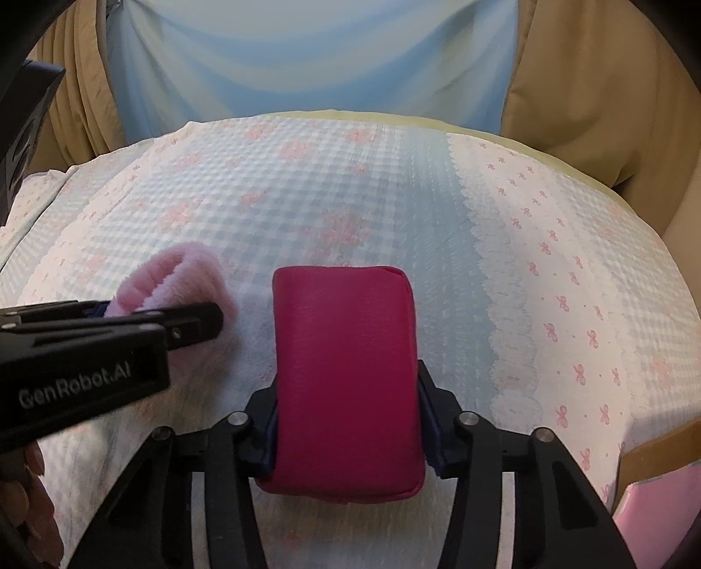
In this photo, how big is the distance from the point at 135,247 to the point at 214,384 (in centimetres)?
19.9

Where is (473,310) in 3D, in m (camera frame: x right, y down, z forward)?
(0.084, 0.007, 0.169)

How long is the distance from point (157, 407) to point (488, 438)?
173mm

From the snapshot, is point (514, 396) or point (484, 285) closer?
point (514, 396)

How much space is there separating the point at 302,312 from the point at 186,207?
0.245 metres

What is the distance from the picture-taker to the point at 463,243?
21.0cm

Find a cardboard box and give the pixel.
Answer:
[656, 446]

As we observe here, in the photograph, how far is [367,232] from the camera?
21.6 cm

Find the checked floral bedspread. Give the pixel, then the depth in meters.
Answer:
(394, 184), 0.263 meters

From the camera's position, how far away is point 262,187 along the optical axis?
26.3cm

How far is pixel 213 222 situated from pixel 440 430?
251 mm

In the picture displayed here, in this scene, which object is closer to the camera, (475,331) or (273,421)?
(273,421)

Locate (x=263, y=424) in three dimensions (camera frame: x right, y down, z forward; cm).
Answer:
(-2.9, 4.2, 8.0)

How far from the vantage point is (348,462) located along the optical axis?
77 millimetres

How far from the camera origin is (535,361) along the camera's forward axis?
14.4 centimetres

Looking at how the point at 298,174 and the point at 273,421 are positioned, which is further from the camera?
the point at 298,174

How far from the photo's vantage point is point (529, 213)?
0.799 ft

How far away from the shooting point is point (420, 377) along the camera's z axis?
101 millimetres

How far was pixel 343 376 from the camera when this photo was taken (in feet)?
0.303
